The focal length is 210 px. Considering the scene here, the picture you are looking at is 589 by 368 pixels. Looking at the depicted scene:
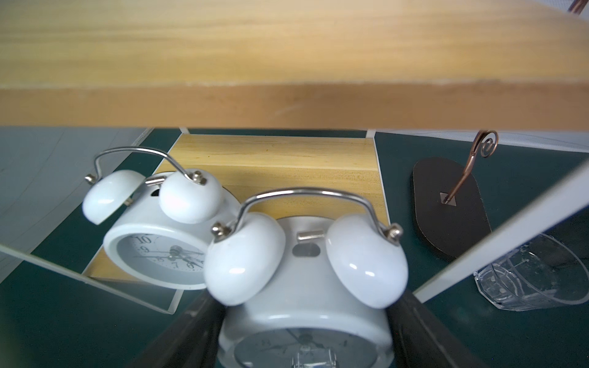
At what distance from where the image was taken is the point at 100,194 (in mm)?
125

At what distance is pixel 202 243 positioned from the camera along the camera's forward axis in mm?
130

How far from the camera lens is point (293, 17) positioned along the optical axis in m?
0.07

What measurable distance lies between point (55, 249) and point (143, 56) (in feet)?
1.78

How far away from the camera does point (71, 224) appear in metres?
0.42

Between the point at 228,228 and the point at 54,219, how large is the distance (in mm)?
627

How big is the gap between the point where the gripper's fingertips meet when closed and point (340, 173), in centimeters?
18.5

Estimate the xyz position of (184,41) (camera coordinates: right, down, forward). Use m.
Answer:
(-0.037, -0.043, 0.068)

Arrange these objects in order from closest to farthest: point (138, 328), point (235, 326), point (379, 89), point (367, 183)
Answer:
point (379, 89) < point (235, 326) < point (367, 183) < point (138, 328)

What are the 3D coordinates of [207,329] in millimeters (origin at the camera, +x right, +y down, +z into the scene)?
(-31, 48, 71)

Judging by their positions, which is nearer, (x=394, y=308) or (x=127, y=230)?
(x=394, y=308)

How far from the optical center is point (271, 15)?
0.07 m

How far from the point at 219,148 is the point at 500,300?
45.3cm

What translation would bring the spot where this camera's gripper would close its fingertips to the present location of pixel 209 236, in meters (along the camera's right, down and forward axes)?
(-0.062, -0.018, 0.039)

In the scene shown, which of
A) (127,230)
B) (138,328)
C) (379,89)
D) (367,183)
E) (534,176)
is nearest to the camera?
(379,89)

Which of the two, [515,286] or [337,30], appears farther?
[515,286]

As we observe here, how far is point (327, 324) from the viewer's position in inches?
2.77

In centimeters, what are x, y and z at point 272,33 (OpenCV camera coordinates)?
(-0.8, -4.3, 6.5)

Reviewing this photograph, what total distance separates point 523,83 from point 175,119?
9.6 cm

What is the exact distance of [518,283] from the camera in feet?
0.85

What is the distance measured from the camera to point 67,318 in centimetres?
32.0

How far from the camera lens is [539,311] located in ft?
0.99

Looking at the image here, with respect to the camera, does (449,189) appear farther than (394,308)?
Yes

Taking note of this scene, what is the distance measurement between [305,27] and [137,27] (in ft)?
0.20

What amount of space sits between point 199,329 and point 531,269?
408mm

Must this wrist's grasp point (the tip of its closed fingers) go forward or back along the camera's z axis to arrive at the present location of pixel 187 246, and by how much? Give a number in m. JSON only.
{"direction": "forward", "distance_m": 0.048}

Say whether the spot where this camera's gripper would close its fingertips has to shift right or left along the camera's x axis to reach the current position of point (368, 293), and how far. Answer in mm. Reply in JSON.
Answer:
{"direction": "right", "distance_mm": 20}
